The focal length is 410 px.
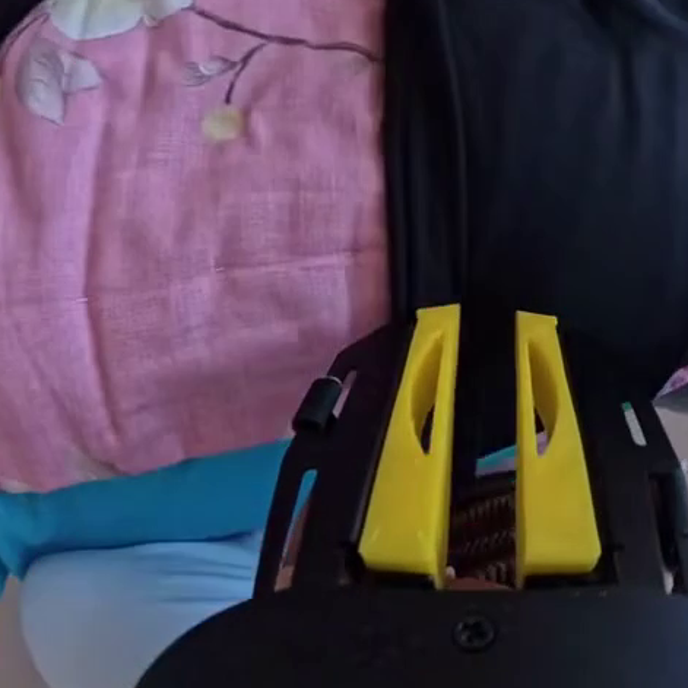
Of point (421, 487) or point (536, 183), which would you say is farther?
point (536, 183)

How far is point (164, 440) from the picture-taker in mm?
169

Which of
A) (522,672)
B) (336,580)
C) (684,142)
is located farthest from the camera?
(684,142)

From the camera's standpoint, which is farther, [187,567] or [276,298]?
[187,567]

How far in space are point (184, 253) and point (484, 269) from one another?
4.97 inches

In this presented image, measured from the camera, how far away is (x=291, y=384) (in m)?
0.175

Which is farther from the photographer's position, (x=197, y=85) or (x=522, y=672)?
(x=197, y=85)

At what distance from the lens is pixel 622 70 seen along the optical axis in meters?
0.193

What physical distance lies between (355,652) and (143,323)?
0.455 ft

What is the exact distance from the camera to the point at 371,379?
99 mm

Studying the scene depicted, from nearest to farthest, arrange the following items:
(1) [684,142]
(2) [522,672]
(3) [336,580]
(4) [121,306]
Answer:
(2) [522,672] → (3) [336,580] → (4) [121,306] → (1) [684,142]

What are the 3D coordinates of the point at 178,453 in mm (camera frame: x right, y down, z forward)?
(-72, 46, 174)

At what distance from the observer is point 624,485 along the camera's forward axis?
6.1cm

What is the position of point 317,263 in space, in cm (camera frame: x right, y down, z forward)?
(-1.1, -3.1, 16.5)

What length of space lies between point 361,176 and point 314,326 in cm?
6.5

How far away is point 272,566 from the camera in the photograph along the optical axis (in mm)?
71

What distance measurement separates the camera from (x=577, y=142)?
7.16 inches

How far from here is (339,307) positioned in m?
0.171

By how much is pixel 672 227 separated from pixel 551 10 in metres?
0.167

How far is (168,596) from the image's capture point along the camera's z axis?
7.50 inches

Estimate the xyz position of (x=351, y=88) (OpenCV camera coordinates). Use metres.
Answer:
(-0.004, -0.113, 0.167)

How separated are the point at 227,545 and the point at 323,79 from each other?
25.0 centimetres

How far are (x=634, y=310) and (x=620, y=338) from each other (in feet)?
0.065
